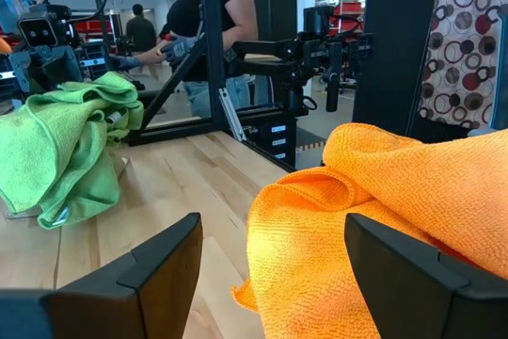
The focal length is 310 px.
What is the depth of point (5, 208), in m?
0.458
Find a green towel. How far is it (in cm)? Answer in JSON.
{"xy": [32, 149], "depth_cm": 36.5}
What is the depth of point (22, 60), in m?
0.457
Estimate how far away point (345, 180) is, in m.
0.176
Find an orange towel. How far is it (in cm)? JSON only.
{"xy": [454, 192], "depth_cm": 14.6}
